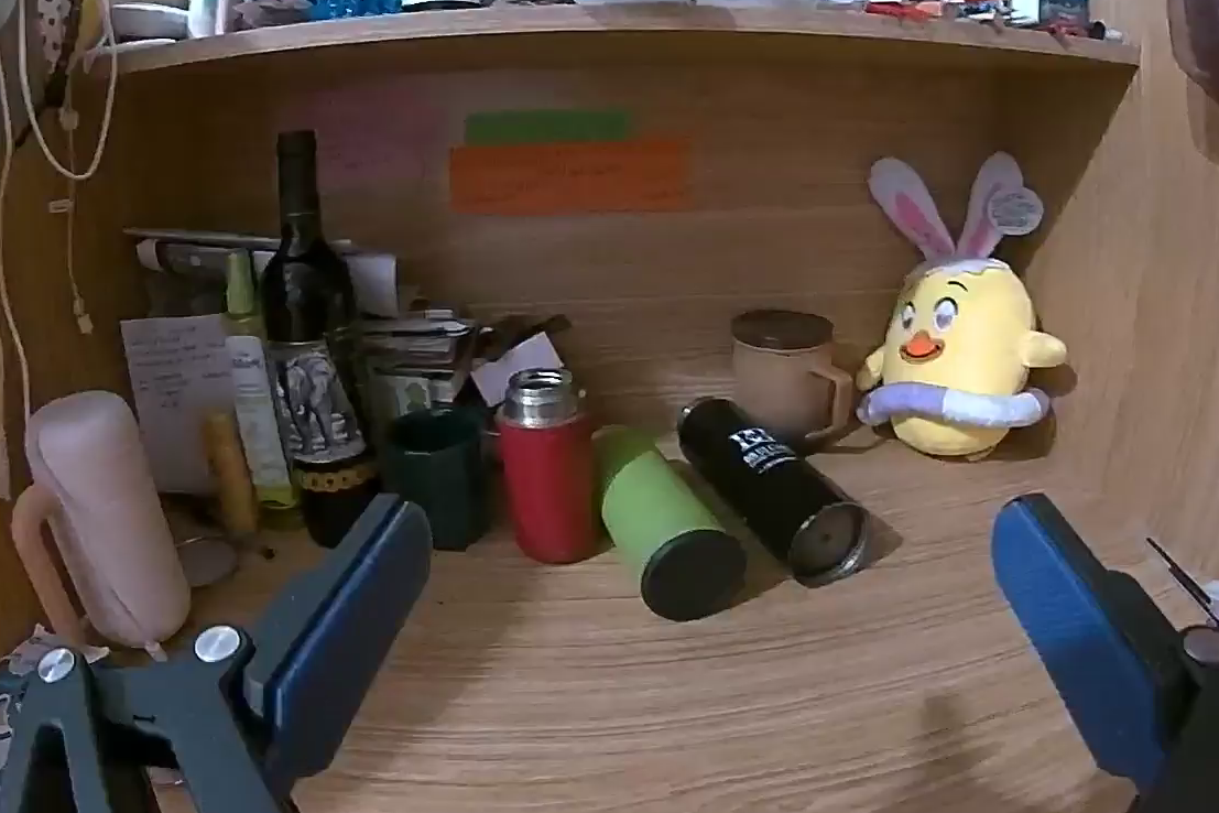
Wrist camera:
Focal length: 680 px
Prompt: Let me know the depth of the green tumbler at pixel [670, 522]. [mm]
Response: About 381 millimeters.

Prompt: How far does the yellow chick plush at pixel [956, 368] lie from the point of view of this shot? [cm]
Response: About 53.3 centimeters.

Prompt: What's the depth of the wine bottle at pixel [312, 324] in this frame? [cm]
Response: About 38.4 centimeters.

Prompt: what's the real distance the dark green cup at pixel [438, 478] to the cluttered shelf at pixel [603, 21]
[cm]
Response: About 30.4 centimeters.

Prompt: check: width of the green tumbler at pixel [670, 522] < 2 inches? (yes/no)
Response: No.

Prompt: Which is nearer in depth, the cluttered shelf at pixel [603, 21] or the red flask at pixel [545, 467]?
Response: The cluttered shelf.

